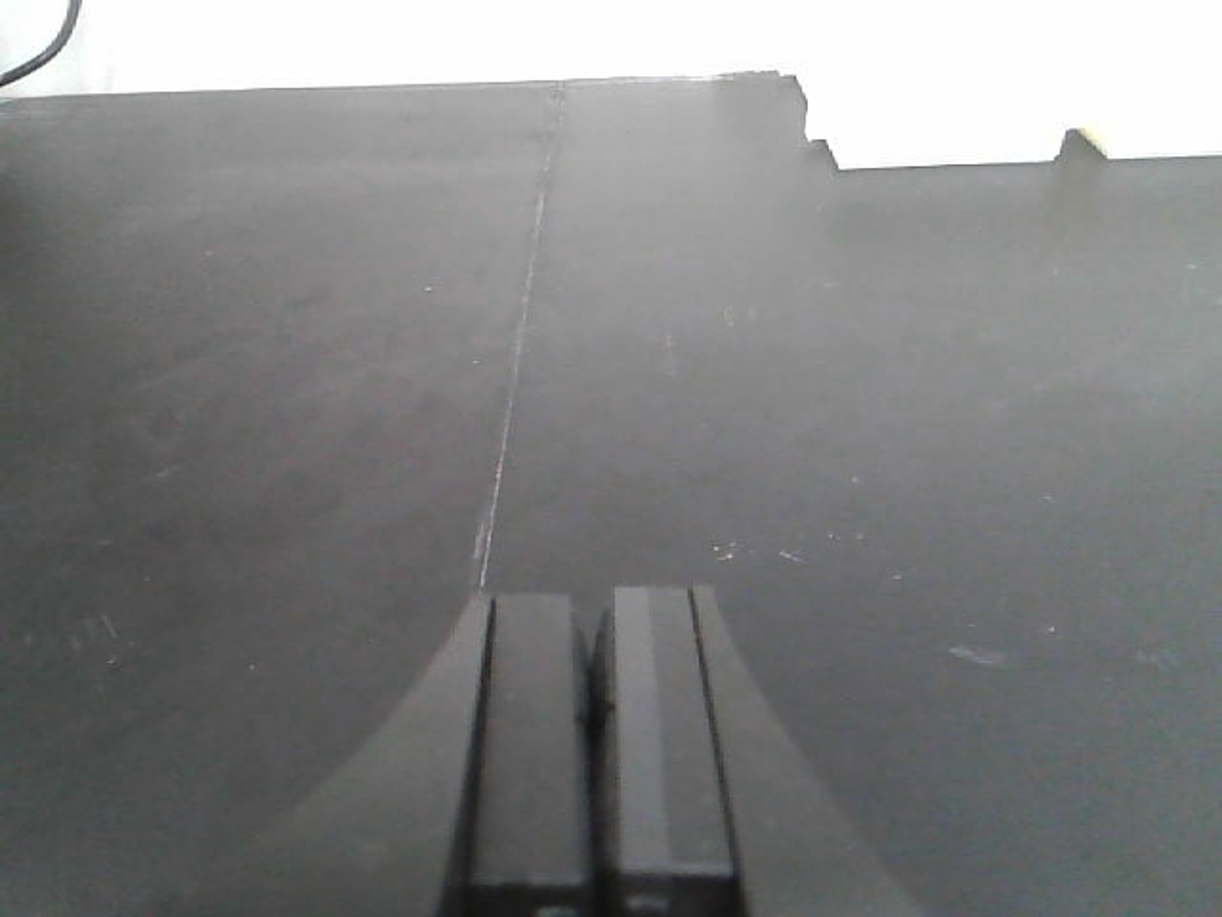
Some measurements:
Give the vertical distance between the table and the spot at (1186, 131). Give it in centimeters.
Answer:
It's 1.7 centimeters up.
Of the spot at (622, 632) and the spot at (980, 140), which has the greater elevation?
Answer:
It's the spot at (622, 632).
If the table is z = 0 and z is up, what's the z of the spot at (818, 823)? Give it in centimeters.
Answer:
It's 15.4 centimeters up.
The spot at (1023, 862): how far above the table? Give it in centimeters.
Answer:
It's 0.0 centimeters up.
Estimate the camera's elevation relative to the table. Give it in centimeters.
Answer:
The camera is at 22.7 centimeters.
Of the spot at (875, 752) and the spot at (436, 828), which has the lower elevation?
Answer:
The spot at (875, 752) is lower.
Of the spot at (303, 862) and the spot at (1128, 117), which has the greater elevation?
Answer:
It's the spot at (303, 862).
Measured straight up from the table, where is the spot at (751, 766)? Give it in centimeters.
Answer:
Its height is 15.2 centimeters.
